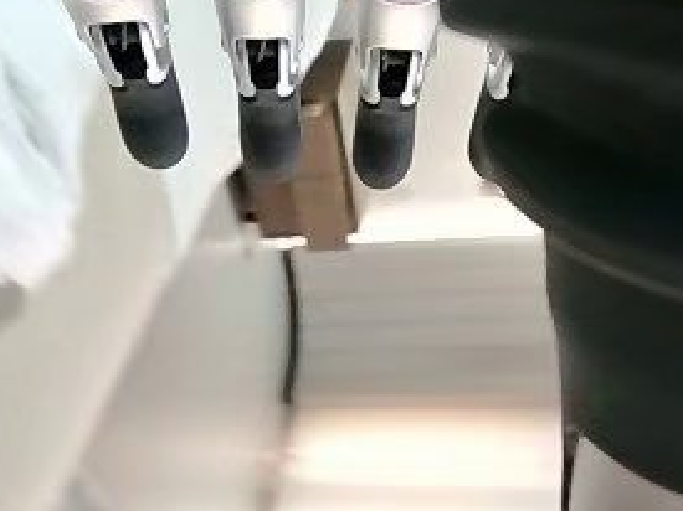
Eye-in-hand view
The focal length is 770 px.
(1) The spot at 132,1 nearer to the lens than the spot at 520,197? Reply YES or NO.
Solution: NO
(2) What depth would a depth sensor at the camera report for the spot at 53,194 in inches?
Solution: 18.5 inches
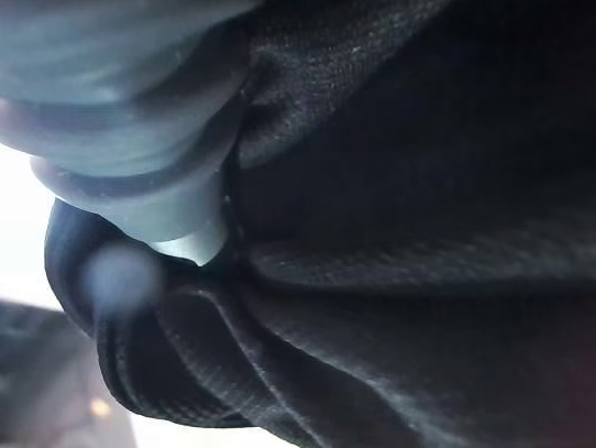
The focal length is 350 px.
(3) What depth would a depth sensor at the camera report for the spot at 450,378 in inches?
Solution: 2.6 inches
